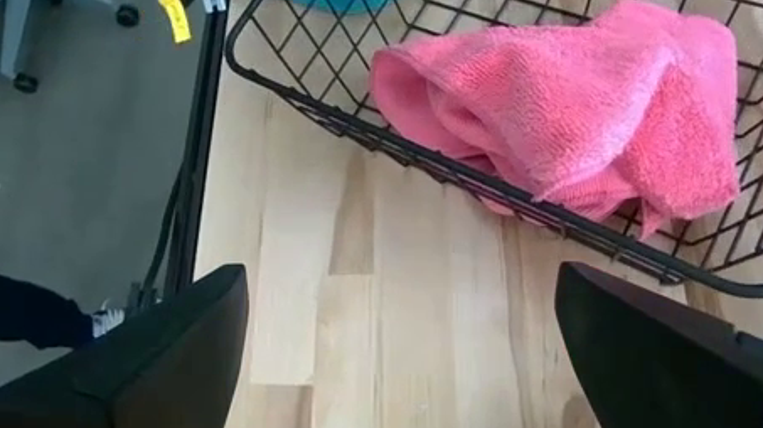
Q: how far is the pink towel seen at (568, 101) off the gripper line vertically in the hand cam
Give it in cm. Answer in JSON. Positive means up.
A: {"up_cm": 0.7}
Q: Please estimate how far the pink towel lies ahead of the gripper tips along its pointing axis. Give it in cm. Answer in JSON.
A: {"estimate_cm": 15.6}
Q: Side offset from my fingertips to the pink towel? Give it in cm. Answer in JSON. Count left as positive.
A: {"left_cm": -8.9}
